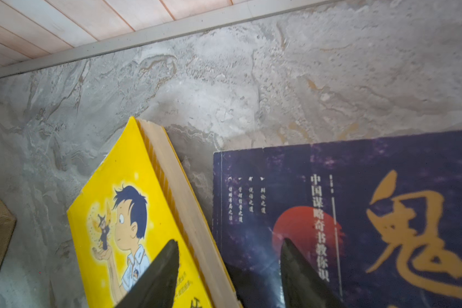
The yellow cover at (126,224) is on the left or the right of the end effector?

left

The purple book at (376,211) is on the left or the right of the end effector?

right

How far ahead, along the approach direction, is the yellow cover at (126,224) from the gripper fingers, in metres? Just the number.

0.040

